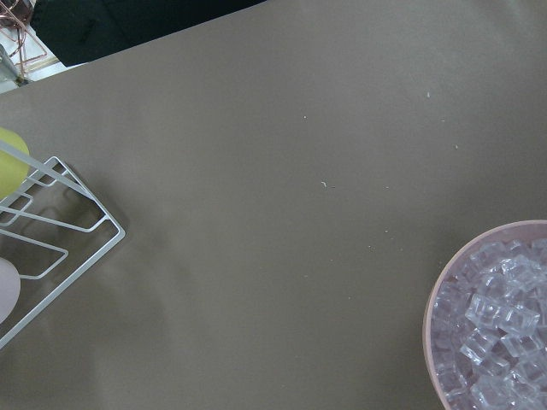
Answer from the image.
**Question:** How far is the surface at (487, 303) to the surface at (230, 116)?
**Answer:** 334 millimetres

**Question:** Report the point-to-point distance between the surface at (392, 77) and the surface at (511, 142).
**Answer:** 152 millimetres

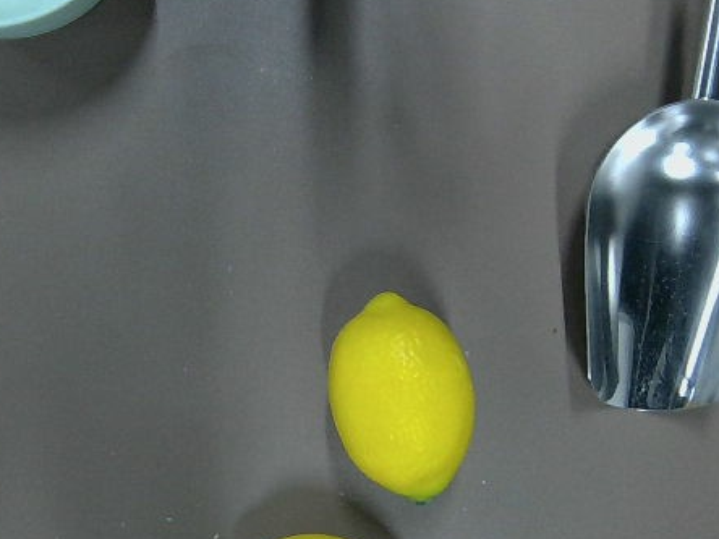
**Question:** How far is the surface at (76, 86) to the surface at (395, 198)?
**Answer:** 169 millimetres

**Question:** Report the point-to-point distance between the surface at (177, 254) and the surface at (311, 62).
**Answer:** 119 millimetres

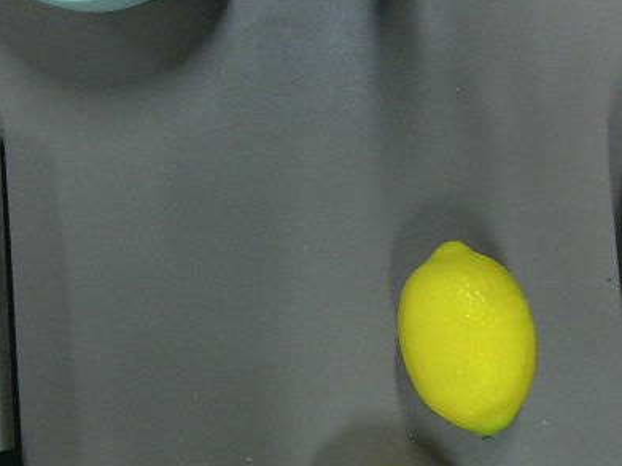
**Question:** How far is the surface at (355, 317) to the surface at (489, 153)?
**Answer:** 114 millimetres

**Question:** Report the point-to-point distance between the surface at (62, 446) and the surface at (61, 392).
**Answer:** 28 millimetres

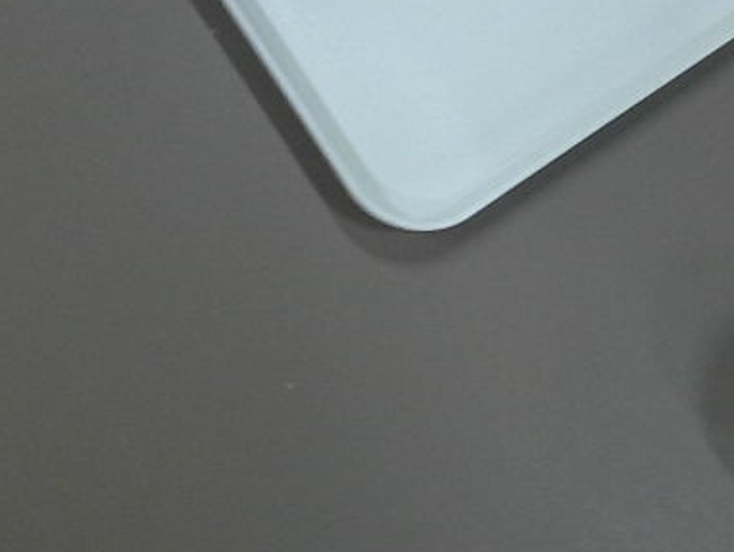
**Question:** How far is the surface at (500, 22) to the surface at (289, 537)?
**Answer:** 228 millimetres

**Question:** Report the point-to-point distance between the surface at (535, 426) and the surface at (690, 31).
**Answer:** 201 millimetres

